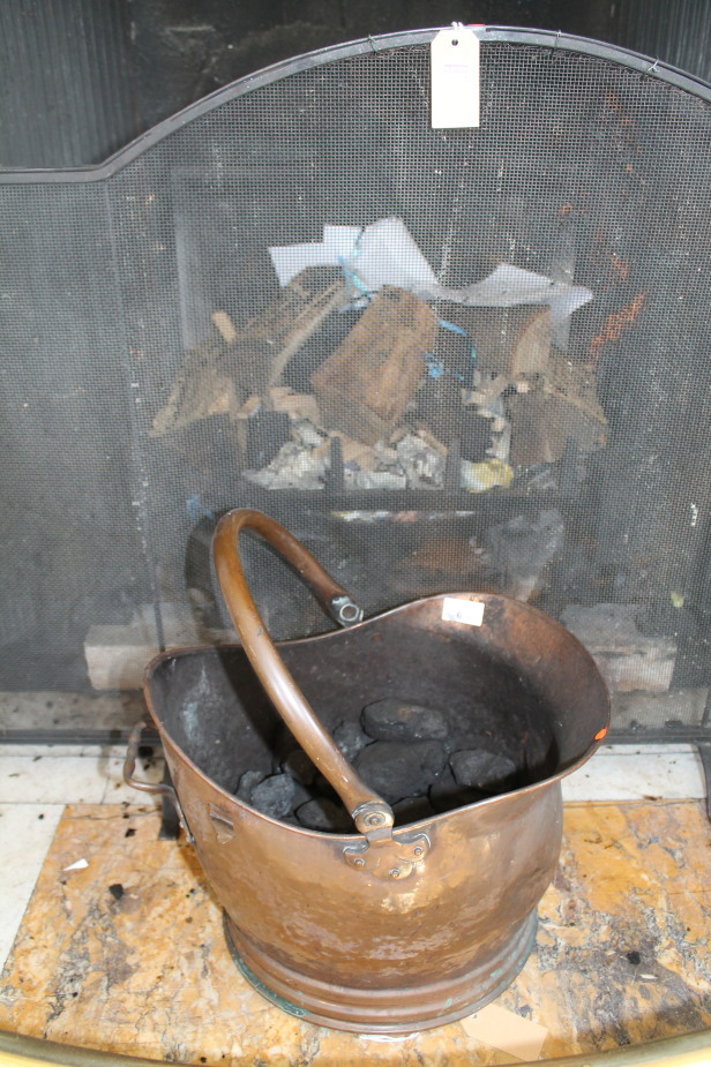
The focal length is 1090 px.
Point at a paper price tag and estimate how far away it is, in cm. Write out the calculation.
Pixel: (455, 79)
Opposite edges: (454, 128), (456, 27)
Size in the image = √((456 − 454)² + (128 − 27)²) = 101 px
Physical size ≈ 8.6 cm
Depth = focal length × physical size ÷ size in the image = 1090 × 8.6 ÷ 101 = 92.8 cm
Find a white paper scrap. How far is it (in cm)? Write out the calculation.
Pixel: (417, 273)
Opposite edges: (271, 248), (588, 301)
Size in the image = √((588 − 271)² + (301 − 248)²) = 321 px
Physical size ≈ 29.3 cm
Depth = focal length × physical size ÷ size in the image = 1090 × 29.3 ÷ 321 = 99.5 cm
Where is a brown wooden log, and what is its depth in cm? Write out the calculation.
Pixel: (376, 367)
Opposite edges: (342, 431), (413, 295)
Size in the image = √((413 − 342)² + (431 − 295)²) = 153 px
Physical size ≈ 14.5 cm
Depth = focal length × physical size ÷ size in the image = 1090 × 14.5 ÷ 153 = 103.3 cm
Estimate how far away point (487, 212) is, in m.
0.975
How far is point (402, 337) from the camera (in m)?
1.019
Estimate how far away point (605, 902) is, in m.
1.028
